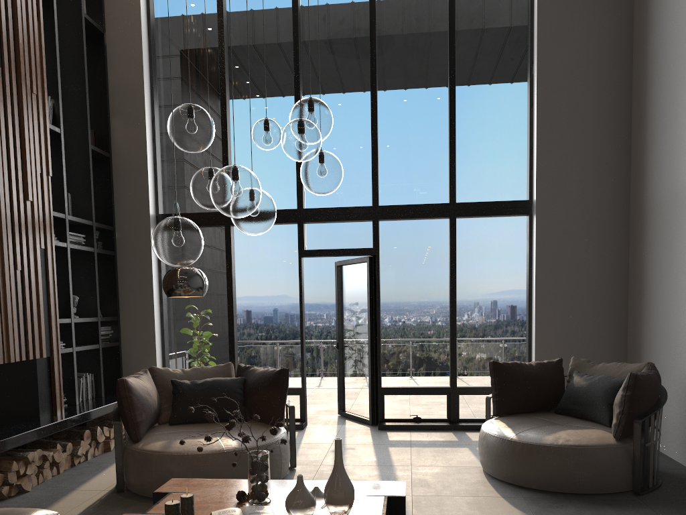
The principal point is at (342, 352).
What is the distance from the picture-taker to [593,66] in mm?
6057

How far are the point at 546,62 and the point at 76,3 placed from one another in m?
4.93

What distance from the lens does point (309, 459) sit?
5.41 metres

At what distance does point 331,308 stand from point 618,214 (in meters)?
18.7

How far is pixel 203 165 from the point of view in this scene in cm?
686

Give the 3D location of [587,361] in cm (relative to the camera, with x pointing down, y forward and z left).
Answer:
(7, 535, -223)

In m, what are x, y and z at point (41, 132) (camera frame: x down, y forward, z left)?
(-1.93, 5.13, 2.64)

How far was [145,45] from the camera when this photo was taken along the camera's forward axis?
663 cm

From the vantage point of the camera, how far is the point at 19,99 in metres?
4.86

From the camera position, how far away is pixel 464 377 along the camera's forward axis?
673 centimetres

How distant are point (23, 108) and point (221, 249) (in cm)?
252

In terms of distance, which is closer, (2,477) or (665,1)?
(2,477)

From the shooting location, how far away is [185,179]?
6.90m

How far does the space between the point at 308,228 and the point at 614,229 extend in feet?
10.9

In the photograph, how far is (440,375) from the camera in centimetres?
676

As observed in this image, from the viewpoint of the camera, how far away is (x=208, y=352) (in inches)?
277

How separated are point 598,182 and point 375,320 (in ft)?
9.09

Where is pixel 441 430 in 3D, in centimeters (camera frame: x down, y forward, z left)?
(86, 656, -110)

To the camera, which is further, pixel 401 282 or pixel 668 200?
pixel 401 282

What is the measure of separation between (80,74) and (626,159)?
579 centimetres

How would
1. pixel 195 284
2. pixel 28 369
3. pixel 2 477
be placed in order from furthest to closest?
1. pixel 28 369
2. pixel 2 477
3. pixel 195 284

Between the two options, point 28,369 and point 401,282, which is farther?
point 401,282

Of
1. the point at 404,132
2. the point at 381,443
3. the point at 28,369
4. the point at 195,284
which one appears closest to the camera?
the point at 195,284
